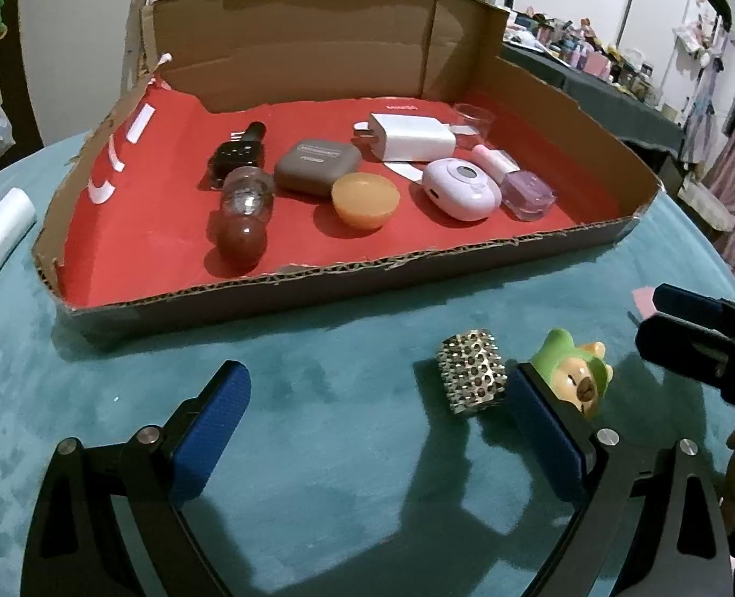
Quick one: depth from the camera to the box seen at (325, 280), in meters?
~0.121 meters.

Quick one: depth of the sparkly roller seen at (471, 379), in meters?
~0.117 meters.

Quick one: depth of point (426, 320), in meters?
~0.156 meters.

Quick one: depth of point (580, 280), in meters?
~0.185 meters.

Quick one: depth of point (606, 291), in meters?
~0.182 meters.

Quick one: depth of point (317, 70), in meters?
~0.274 meters.

